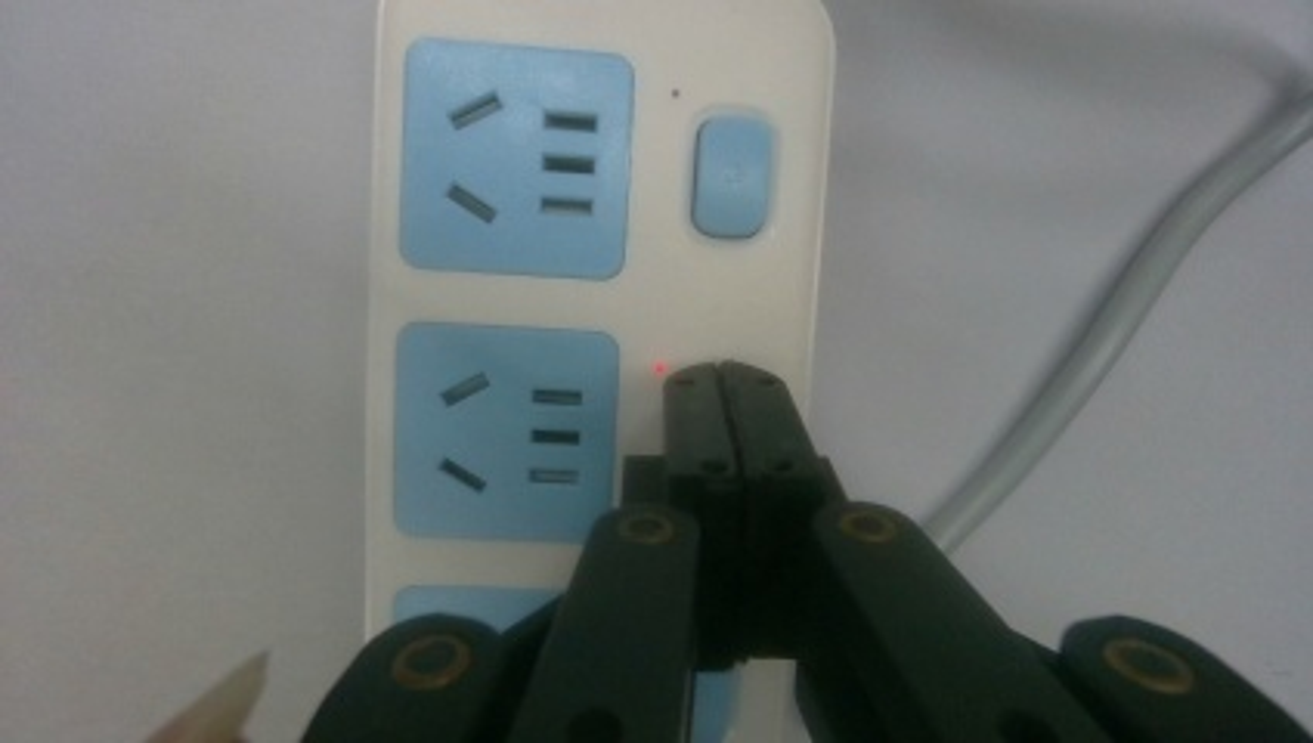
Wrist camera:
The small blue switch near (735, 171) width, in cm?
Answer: 1.2 centimeters
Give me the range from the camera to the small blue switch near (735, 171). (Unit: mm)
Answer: 104 millimeters
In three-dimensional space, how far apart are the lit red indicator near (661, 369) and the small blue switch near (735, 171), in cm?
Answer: 3.3 centimeters
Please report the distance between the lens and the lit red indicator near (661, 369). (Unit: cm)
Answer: 10.7 centimeters
